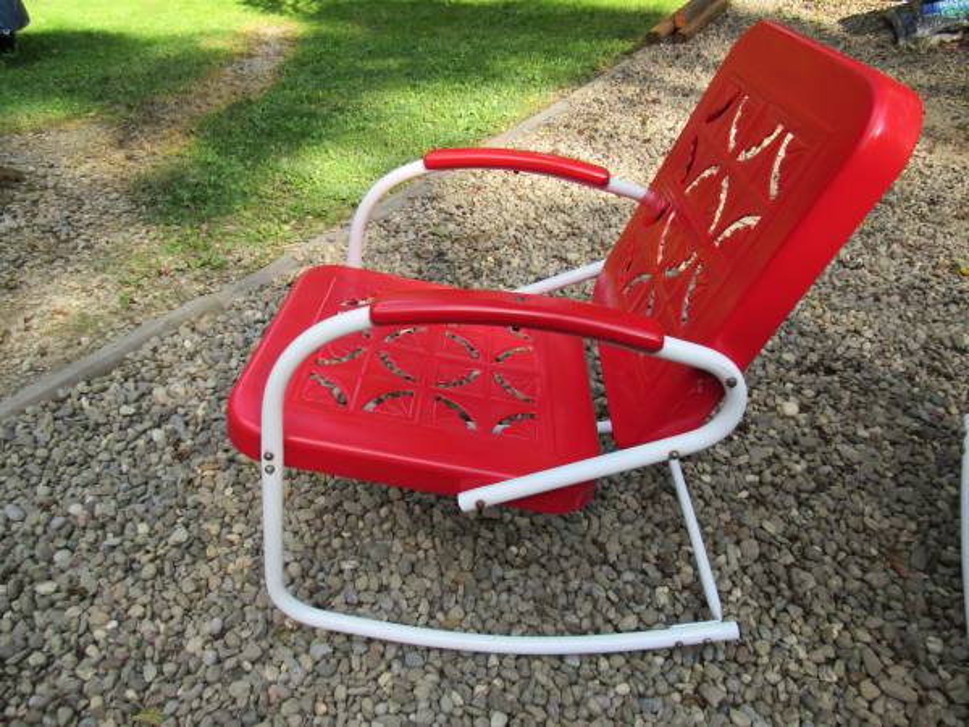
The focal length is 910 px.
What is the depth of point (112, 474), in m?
1.58
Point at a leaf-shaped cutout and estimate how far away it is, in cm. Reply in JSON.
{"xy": [779, 165], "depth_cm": 104.2}
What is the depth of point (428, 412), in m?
1.24
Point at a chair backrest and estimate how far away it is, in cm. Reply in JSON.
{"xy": [750, 214], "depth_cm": 107.6}
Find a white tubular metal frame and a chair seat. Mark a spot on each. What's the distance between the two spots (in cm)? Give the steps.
White tubular metal frame: at (503, 496), depth: about 114.4 cm
Chair seat: at (422, 396), depth: about 126.3 cm
Gap across the image: about 16.3 cm
Depth gap = 126.3 - 114.4 = 11.9 cm
Total distance = sqrt(gap across the image^2 + depth gap^2) = sqrt(16.3^2 + 11.9^2) = 20.2 cm
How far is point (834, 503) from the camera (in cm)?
158.7
